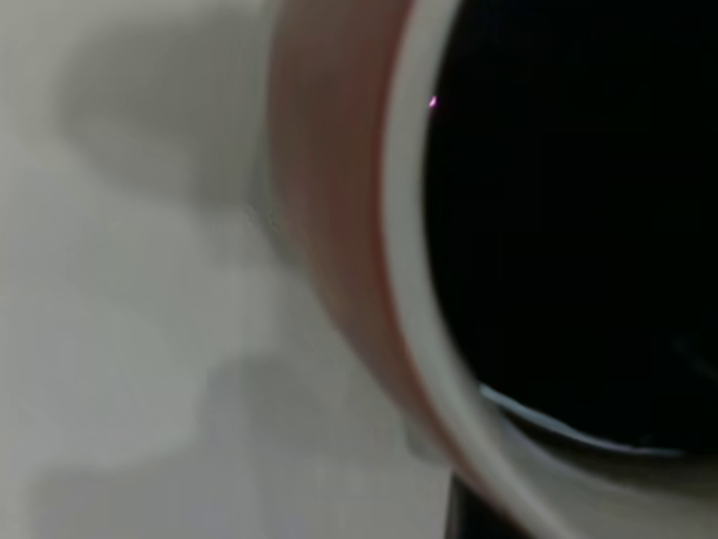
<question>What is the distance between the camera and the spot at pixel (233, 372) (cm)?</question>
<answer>16.5</answer>
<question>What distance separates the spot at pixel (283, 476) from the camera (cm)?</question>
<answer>17.0</answer>
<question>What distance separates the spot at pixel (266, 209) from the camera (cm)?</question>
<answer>15.9</answer>
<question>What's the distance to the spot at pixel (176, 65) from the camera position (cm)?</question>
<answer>15.1</answer>
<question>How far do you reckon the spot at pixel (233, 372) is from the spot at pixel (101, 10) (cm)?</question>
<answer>6.4</answer>
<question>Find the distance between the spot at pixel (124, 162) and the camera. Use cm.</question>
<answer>15.4</answer>
